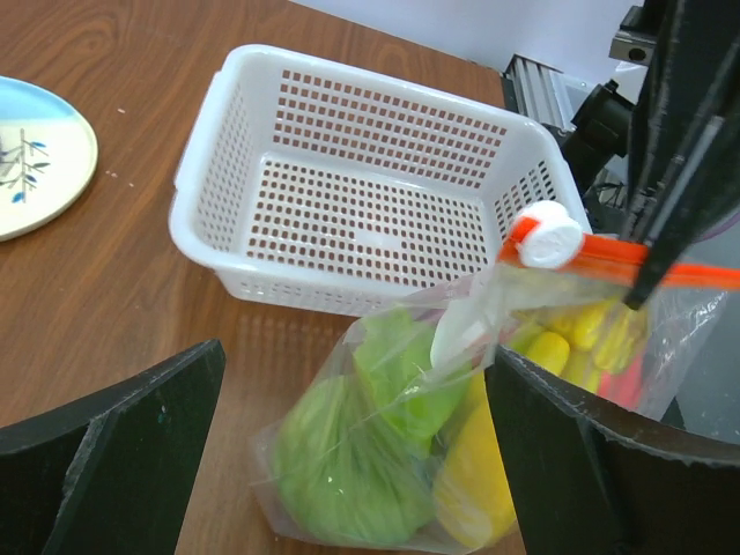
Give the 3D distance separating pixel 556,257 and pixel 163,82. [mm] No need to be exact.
556 mm
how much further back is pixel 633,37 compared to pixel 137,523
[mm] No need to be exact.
62 mm
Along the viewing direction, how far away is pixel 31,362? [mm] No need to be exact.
321 mm
